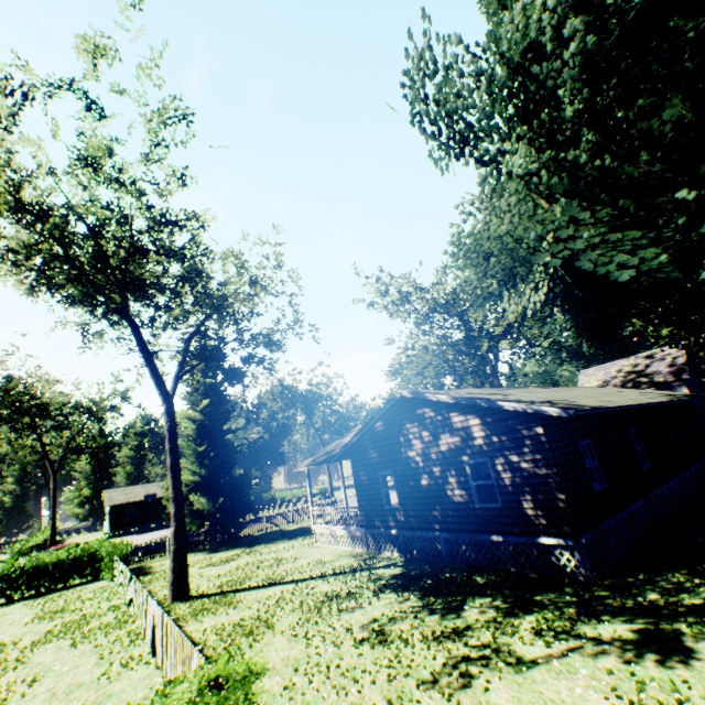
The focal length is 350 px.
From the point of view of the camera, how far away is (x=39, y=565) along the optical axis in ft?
68.7

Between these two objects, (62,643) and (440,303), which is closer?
(62,643)

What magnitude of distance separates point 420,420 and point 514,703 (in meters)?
9.48

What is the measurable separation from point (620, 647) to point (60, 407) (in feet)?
155

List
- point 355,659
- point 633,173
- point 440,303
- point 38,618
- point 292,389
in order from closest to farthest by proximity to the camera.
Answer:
1. point 355,659
2. point 633,173
3. point 38,618
4. point 440,303
5. point 292,389

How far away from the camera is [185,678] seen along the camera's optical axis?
457cm

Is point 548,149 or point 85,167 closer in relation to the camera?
point 548,149

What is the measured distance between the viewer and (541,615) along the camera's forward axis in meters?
8.15

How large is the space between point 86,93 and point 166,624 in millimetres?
15787

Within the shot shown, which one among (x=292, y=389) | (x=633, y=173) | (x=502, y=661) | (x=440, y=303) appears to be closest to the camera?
(x=502, y=661)

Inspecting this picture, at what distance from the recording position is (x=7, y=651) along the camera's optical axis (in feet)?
39.5

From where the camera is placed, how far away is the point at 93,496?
248ft

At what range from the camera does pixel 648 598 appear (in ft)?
26.7

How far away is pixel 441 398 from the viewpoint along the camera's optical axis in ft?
43.6

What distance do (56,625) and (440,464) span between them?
16.4m

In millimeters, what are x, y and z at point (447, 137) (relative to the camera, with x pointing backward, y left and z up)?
(-11719, -3168, 7159)

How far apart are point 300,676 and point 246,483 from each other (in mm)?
21128

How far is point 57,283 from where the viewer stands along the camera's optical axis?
17.2 meters

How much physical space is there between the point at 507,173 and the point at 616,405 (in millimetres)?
8713

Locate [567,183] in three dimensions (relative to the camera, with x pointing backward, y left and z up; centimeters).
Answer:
(-1327, -810, 636)

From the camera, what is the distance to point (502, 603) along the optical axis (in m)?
9.27

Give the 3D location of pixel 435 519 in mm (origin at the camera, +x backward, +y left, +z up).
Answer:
(-13844, -3266, -6554)

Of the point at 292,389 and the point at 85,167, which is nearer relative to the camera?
the point at 85,167
